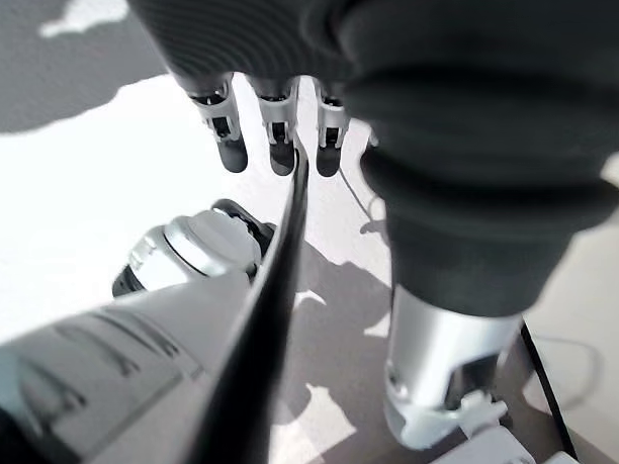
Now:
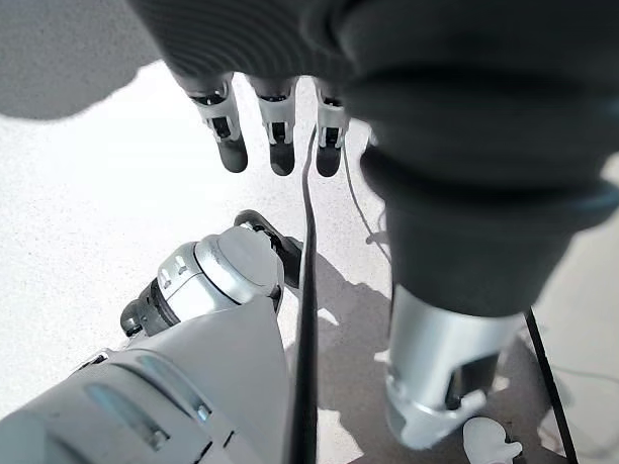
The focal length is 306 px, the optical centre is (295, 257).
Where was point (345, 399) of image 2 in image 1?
[334, 376]
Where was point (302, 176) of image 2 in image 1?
hidden
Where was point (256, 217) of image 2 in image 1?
[231, 206]
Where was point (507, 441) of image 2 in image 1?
[492, 401]
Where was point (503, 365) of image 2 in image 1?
hidden
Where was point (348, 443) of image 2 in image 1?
[342, 419]
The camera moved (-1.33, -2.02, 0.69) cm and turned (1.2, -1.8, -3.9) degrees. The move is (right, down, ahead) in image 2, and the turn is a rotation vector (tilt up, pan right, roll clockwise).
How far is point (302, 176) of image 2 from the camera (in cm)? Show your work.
Same point in image 1: hidden, so can't triangulate
Estimated depth ≈ 59.8 cm
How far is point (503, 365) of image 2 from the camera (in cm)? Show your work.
Same point in image 1: hidden, so can't triangulate
Estimated depth ≈ 64.6 cm
